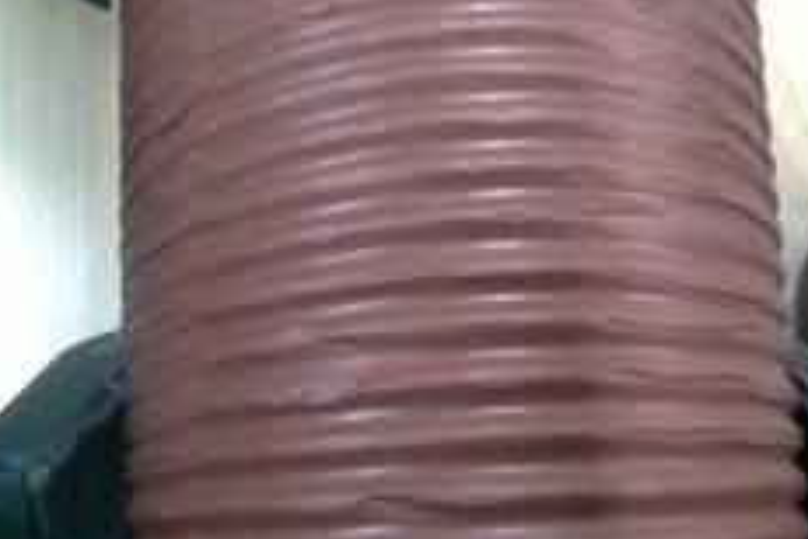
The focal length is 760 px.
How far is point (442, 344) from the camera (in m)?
0.057
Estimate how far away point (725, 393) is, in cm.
6.4
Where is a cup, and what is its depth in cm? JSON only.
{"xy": [452, 316], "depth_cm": 5.7}
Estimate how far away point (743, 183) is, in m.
0.069
